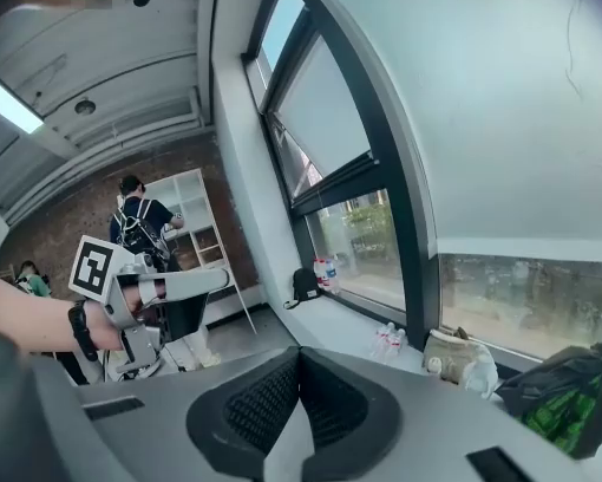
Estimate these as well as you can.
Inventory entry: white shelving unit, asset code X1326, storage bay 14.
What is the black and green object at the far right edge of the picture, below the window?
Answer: A bag or backpack
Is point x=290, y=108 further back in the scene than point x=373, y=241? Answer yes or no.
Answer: Yes.
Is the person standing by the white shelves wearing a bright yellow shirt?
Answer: No, the person's shirt is dark.
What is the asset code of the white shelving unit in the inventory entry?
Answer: X1326
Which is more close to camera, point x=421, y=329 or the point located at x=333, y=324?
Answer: Point x=421, y=329.
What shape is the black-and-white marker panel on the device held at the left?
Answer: Square
